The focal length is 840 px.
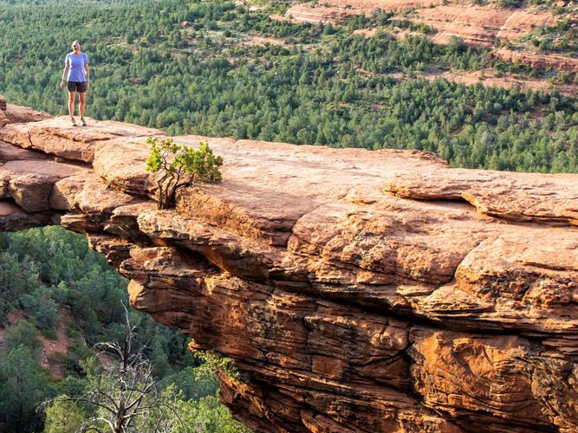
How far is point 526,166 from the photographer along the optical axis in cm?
4782

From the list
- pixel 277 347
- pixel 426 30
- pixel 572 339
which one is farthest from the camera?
pixel 426 30

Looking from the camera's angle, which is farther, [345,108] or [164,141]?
[345,108]

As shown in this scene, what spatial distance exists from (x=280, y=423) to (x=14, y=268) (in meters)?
38.2

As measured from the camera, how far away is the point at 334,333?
42.6 ft

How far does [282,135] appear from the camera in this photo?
5375cm

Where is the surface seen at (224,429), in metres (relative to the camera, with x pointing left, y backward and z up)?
(2.32, -29.62, -7.66)

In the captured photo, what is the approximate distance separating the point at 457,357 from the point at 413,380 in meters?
0.92

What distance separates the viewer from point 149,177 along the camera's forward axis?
1483 cm

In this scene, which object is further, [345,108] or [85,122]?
[345,108]

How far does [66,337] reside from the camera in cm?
4928

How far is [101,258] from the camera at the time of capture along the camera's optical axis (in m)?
56.3

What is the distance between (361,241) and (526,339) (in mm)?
2702

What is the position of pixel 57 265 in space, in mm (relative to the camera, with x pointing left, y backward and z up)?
(15035, -53181, -3157)

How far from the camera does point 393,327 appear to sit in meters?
12.6

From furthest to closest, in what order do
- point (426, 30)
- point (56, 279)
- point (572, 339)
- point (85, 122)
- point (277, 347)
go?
point (426, 30)
point (56, 279)
point (85, 122)
point (277, 347)
point (572, 339)

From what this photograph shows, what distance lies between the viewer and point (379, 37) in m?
71.4

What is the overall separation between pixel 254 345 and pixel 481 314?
388 cm

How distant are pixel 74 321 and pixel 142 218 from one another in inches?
1548

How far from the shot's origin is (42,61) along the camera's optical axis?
7167 cm

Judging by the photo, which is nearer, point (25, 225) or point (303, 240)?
point (303, 240)

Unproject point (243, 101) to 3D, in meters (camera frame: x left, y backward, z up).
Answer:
(3.41, -62.88, 8.52)

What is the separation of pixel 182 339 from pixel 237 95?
767 inches
